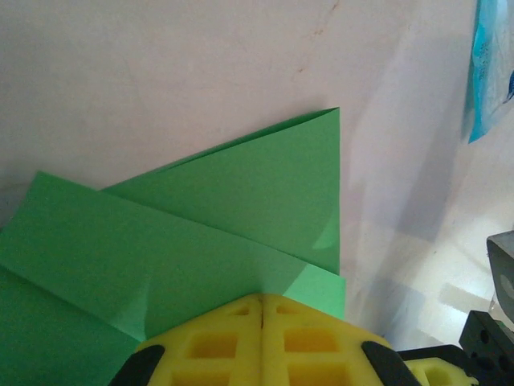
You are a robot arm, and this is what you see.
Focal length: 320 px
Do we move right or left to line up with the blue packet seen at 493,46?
Easy: right.

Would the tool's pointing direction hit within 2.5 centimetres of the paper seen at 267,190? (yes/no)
No.

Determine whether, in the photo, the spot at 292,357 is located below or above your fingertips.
In the photo, the spot at 292,357 is below the fingertips.

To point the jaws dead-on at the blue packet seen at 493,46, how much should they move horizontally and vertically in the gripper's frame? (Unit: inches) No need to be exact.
Move 5 inches right and 3 inches up.

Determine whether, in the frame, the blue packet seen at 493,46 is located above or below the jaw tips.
In the frame, the blue packet seen at 493,46 is above the jaw tips.

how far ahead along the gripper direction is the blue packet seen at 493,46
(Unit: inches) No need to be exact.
Around 5 inches forward.

